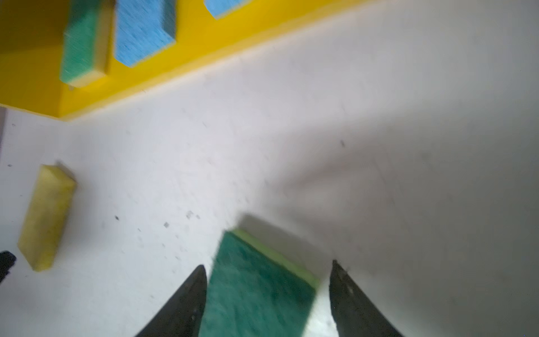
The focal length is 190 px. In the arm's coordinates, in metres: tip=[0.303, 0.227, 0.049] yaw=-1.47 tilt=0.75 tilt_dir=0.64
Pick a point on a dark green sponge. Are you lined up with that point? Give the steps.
Dark green sponge: at (259, 286)
Where the gripper would land if it went straight down: (286, 257)
Error right in the image ≈ -0.015 m
Error up in the image ≈ -0.016 m
Image right, in the arm's axes = (cos(yaw), sin(yaw)) = (cos(-1.47), sin(-1.47)) = (0.101, -0.995)
Image up, in the arm's axes = (-sin(yaw), cos(yaw)) = (0.995, 0.101)
Move = error right · image right + error up · image up = -0.015 · (0.101, -0.995) + (-0.016) · (0.995, 0.101) = (-0.017, 0.013) m
Goal = tip + move = (0.303, 0.227) + (-0.017, 0.013) = (0.286, 0.240) m
Distance to move = √((-0.017)² + 0.013²) = 0.021 m
Lined up (within 0.02 m)? 0.021 ≥ 0.02, so no
